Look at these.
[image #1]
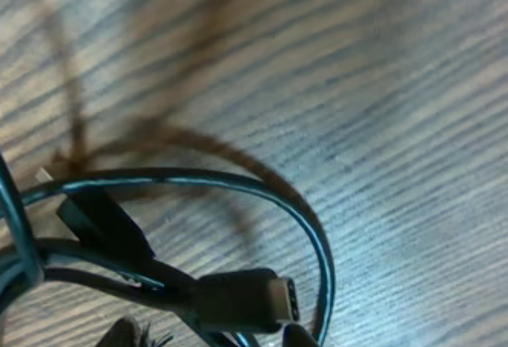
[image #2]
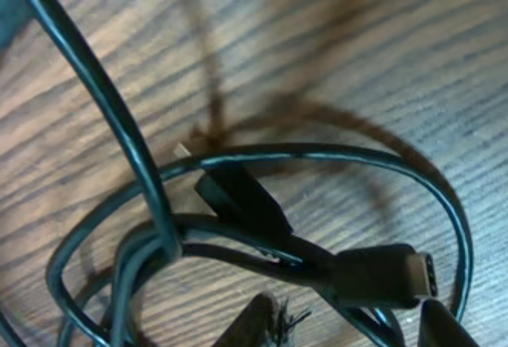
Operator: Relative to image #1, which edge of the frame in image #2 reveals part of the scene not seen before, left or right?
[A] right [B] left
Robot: B
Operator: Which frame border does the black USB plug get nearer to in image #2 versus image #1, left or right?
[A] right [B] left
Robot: A
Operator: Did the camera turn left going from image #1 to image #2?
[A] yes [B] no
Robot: A
